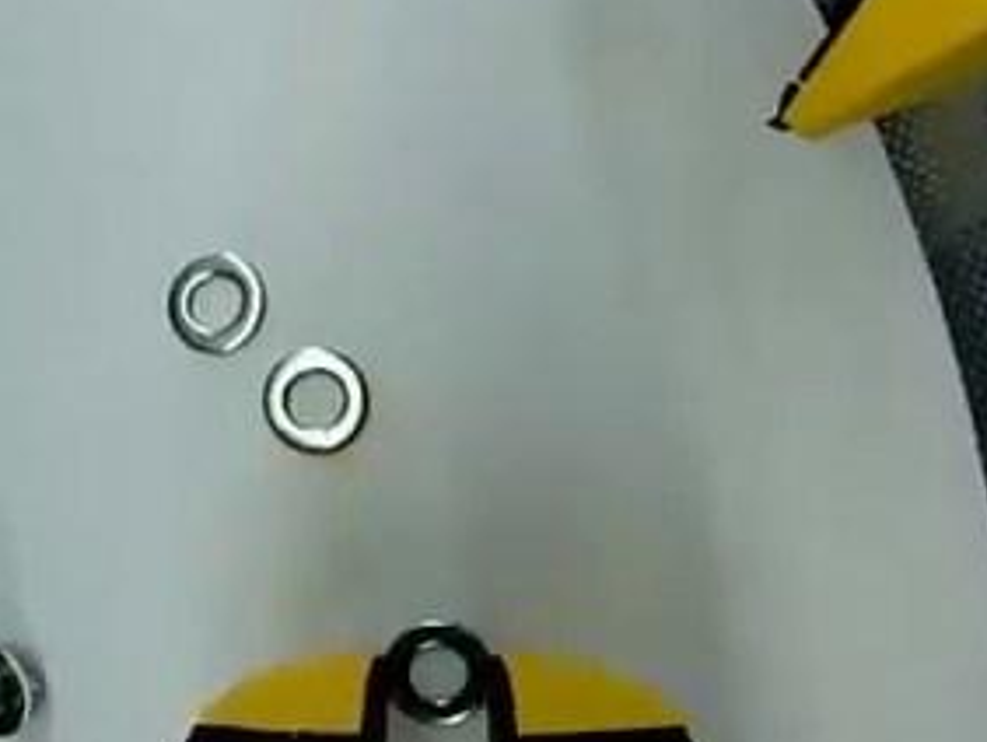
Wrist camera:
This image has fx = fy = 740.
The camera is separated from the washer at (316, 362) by 0.139 m.
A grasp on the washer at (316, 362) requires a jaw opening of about 0.020 m.
